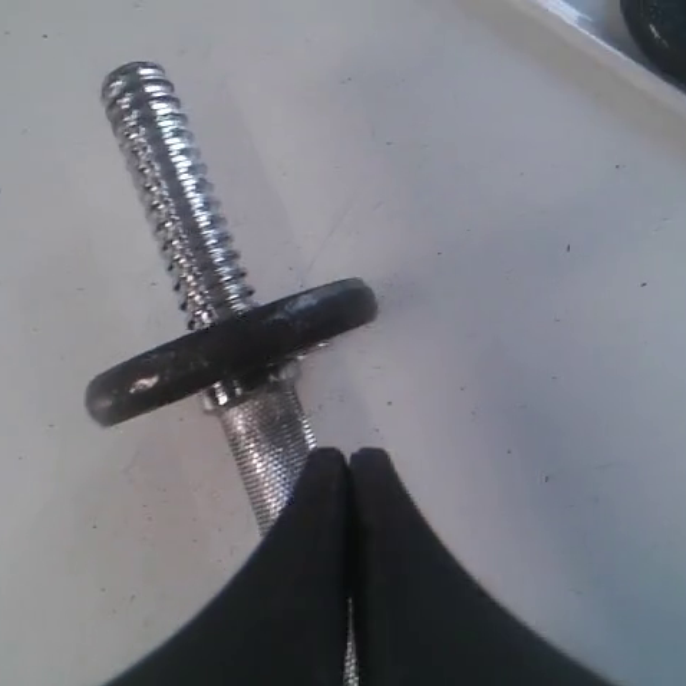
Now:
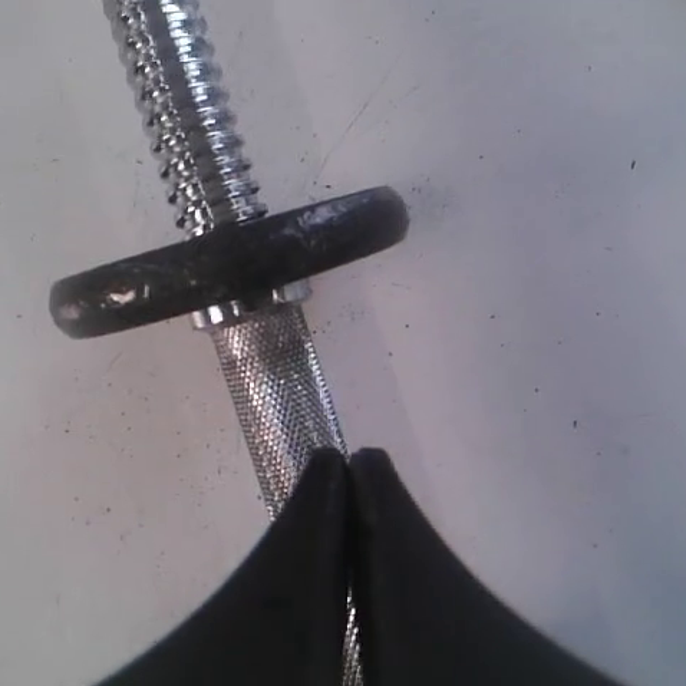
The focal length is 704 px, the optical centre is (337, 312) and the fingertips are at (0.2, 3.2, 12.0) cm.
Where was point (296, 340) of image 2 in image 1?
[291, 413]
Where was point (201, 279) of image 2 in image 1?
[210, 359]
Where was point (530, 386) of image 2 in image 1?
[501, 448]
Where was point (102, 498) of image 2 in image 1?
[126, 587]
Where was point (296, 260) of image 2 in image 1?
[285, 340]
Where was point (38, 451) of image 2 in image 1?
[69, 547]
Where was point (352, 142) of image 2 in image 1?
[330, 250]
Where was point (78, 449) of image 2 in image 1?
[104, 543]
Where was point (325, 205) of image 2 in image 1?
[306, 294]
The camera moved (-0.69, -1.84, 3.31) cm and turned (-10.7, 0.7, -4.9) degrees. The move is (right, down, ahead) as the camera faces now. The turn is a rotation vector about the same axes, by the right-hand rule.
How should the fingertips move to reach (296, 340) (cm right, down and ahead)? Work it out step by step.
Same point in image 1: (291, 413)
Lens distortion: small
Corrected for the turn = (291, 413) rotated by (10.7, -0.7, 4.9) degrees = (280, 276)
Shift in y = 276 - 340 = -64 px
Pixels from centre = 276 - 312 = -36 px
Depth = (focal length * move down - pixels from centre * move ahead) / shift = (704 * (-1.84) - (-36) * 3.31) / (-64) = (-1295.36 - (-119.16)) / (-64) = -1176.2 / (-64) = 18.4 cm
Right of the camera = (x - centre x) * depth / focal length = (296 - 337) * 18.4 / 704 = -1.1 cm
Down from the camera = (y - centre y) * depth / focal length = (340 - 312) * 18.4 / 704 = 0.7 cm
Offset = (right, down, depth) - fingertips = (-1.1, 0.7, 18.4) - (0.2, 3.2, 12.0) = (-1.3, -2.5, 6.4) cm
Between the fingers? no
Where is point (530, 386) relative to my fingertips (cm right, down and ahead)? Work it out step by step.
Same point in image 1: (501, 448)
Lens distortion: small
Corrected for the turn = (501, 448) rotated by (10.7, -0.7, 4.9) degrees = (482, 328)
Shift in y = 328 - 386 = -58 px
Pixels from centre = 328 - 312 = 16 px
Depth = (focal length * move down - pixels from centre * move ahead) / shift = (704 * (-1.84) - 16 * 3.31) / (-58) = (-1295.36 - 52.96) / (-58) = -1348.32 / (-58) = 23.2 cm
Right of the camera = (x - centre x) * depth / focal length = (530 - 337) * 23.2 / 704 = 6.4 cm
Down from the camera = (y - centre y) * depth / focal length = (386 - 312) * 23.2 / 704 = 2.4 cm
Offset = (right, down, depth) - fingertips = (6.4, 2.4, 23.2) - (0.2, 3.2, 12.0) = (6.2, -0.8, 11.2) cm
Between the fingers? no
